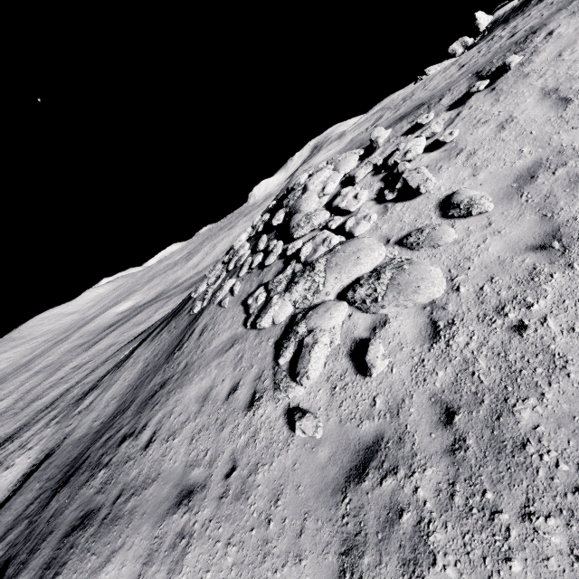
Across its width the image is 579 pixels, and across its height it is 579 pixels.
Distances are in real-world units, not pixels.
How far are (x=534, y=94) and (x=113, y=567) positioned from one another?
13.8 m

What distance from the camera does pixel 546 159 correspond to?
18.1 ft

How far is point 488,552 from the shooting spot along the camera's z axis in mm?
2760

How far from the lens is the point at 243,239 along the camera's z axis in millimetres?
17734

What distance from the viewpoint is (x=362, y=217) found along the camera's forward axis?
8.01 metres

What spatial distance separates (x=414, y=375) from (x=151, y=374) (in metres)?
12.3

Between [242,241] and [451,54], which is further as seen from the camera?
[451,54]

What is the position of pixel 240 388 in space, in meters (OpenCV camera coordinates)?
(-1.24, 2.48, 7.25)

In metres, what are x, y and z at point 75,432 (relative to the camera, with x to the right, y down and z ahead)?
(-11.92, 7.99, 16.12)

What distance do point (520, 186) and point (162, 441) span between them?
1032cm

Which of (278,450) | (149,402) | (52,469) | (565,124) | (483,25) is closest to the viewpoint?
(278,450)

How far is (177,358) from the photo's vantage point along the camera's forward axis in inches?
466

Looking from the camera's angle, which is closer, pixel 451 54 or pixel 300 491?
pixel 300 491

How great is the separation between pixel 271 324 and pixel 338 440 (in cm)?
406

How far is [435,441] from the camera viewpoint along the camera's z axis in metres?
3.73

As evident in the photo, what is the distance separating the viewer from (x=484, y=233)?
211 inches

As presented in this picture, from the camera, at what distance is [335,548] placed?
358 cm

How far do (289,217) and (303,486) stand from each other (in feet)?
30.8

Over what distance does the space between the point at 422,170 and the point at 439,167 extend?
0.67 m

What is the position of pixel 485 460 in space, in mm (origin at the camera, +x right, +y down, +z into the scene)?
(2208, 1923, 3264)

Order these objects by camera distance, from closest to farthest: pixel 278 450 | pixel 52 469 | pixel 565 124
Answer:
pixel 278 450 < pixel 565 124 < pixel 52 469

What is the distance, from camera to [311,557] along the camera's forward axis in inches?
145

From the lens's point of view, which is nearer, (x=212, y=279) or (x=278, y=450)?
(x=278, y=450)
